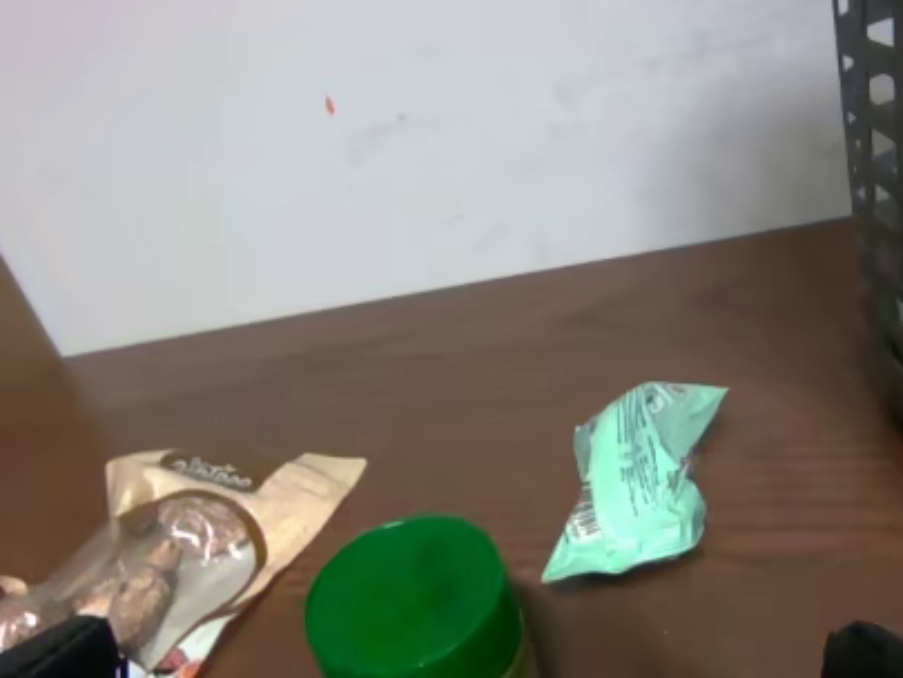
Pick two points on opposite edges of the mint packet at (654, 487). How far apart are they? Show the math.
Physical size ≈ 4.9 cm
Edge pixels: (581, 476), (700, 495)
Size in the image = √((700 - 581)² + (495 - 476)²) = 121 px
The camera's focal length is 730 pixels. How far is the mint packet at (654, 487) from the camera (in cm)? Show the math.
Distance = focal length · physical size / size in the image = 730 · 4.9 / 121 = 29.6 cm
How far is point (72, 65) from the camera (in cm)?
57.1
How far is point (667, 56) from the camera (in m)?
0.52
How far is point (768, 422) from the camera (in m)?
0.38
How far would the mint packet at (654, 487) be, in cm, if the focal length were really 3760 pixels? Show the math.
Distance = focal length · physical size / size in the image = 3760 · 4.9 / 121 = 152.3 cm
